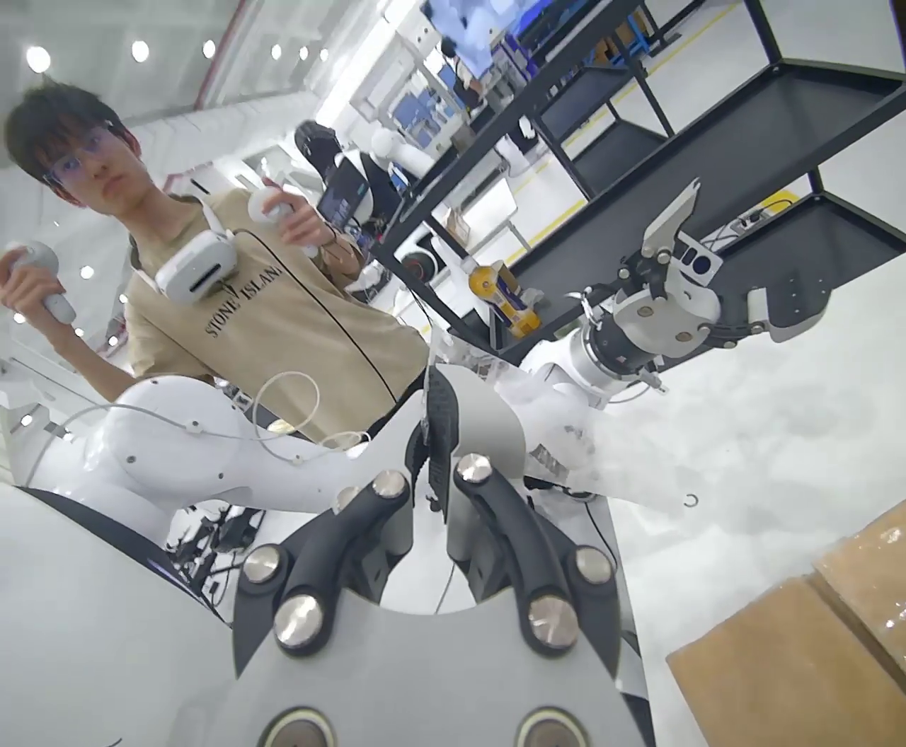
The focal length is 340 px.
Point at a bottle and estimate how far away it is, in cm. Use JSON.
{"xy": [485, 281], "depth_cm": 62.8}
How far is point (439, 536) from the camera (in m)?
1.337
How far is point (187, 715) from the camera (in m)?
0.187
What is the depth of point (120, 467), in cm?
25.5
